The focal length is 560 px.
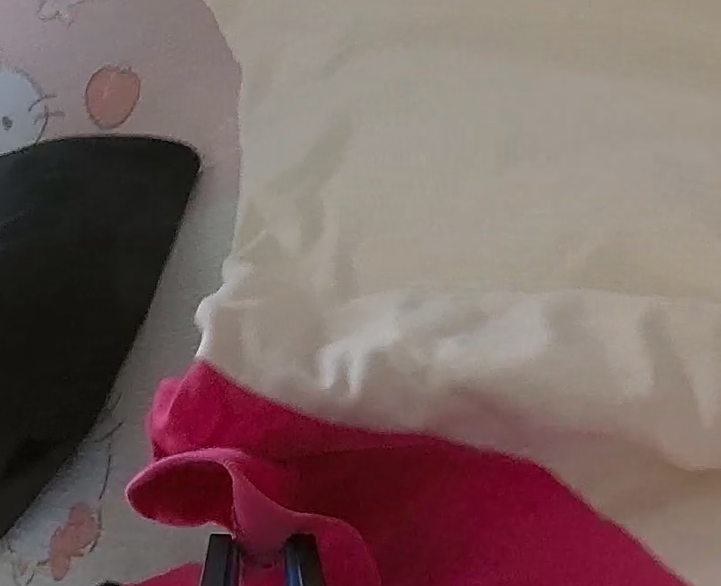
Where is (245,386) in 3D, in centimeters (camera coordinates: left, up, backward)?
(2.8, -2.3, -13.2)

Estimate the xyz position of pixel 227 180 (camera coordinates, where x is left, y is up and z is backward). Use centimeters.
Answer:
(7.0, 6.3, -29.2)

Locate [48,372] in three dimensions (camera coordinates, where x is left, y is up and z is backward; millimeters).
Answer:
(147, -34, -232)

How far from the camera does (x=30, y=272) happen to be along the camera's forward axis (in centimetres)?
23.3

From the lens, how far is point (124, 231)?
26.5cm

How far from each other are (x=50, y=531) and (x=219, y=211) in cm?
19.4

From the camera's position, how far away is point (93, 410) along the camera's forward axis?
0.813 ft

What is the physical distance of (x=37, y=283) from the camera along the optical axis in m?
0.234

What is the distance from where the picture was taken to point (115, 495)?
228 mm

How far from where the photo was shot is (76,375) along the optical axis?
24.0 cm

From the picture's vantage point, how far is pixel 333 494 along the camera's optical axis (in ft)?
0.473

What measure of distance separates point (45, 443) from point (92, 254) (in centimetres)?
9.9

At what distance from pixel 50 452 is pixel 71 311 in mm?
73

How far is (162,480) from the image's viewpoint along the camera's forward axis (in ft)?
0.389

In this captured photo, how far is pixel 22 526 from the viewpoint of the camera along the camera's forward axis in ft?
0.833
